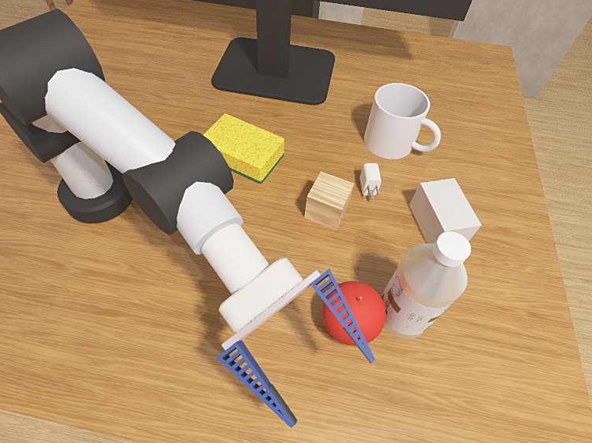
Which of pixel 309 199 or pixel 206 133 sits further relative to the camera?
pixel 206 133

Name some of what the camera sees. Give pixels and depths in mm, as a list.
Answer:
- plug (370, 180): 567 mm
- block (328, 200): 525 mm
- sponge (246, 147): 589 mm
- mug (396, 130): 594 mm

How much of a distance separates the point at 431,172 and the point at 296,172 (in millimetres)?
220

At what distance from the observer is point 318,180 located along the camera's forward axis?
54.4 cm

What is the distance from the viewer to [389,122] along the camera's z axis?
58.7 centimetres

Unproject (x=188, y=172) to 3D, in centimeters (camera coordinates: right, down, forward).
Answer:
(-9.9, -4.6, 35.6)

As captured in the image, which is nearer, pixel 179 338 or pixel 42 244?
pixel 179 338

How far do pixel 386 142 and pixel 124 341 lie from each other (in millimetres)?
467

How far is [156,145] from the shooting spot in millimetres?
355

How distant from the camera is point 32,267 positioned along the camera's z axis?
0.501m

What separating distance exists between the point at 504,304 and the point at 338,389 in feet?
0.813

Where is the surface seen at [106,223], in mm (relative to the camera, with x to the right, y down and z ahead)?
(-268, 2, 545)

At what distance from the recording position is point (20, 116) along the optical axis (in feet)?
1.083

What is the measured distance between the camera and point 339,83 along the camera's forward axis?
2.469ft

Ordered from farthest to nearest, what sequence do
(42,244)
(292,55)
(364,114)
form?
(292,55) → (364,114) → (42,244)

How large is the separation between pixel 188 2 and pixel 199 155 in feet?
2.326

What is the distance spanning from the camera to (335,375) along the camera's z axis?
1.463ft

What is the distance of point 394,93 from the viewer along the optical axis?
0.634m
